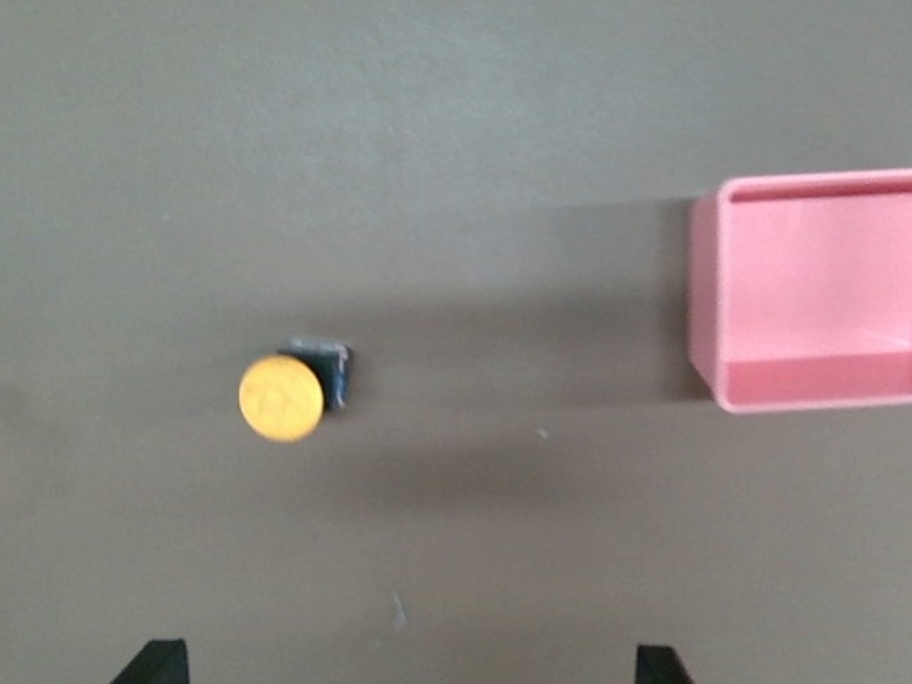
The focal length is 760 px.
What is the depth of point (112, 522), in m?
0.444
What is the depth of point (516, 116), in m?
0.395
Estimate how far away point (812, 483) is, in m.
0.447
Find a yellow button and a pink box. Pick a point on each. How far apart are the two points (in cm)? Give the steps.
Yellow button: at (279, 390), depth ≈ 34.7 cm
Pink box: at (860, 287), depth ≈ 41.8 cm
Gap in the image plane ≈ 30.9 cm
Depth gap = 41.8 − 34.7 = 7.1 cm
Total distance = √(gap in the image plane² + depth gap²) = √(30.9² + 7.1²) = 31.7 cm
